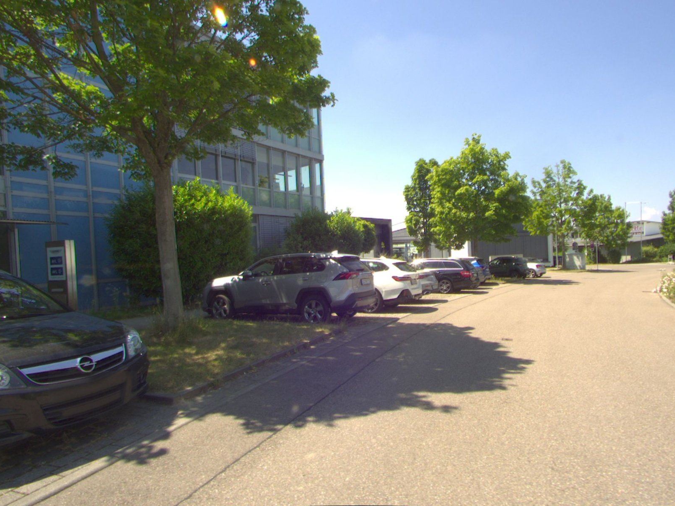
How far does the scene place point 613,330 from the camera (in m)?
8.48

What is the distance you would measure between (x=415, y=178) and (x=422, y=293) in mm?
19132

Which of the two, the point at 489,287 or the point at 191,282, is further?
the point at 489,287

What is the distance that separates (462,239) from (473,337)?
20.1 metres

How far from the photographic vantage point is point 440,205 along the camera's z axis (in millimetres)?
25901

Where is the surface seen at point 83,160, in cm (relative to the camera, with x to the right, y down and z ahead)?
(-870, -306, 1472)

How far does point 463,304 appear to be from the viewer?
44.5 feet

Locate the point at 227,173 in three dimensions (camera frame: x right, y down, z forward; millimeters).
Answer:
(-6159, -4244, 23587)

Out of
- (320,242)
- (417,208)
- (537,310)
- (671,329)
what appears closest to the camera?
(671,329)

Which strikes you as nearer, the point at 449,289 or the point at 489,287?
the point at 449,289

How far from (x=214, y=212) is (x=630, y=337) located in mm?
12107

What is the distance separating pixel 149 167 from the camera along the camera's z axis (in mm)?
8560

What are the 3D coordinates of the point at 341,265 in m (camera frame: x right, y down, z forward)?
(0.09, 0.27, 9.38)

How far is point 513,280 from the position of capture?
2476 cm

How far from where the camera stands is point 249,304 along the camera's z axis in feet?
33.5

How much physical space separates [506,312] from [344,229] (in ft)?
35.1

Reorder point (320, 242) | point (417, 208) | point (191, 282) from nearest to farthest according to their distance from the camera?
point (191, 282) → point (320, 242) → point (417, 208)

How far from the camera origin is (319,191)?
26.9 meters

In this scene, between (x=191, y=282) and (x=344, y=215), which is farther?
(x=344, y=215)

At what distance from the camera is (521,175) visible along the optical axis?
23.0m

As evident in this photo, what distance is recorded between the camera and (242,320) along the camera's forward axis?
10.9 m

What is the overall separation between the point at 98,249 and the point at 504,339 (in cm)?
1381

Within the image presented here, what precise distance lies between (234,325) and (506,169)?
68.9 feet
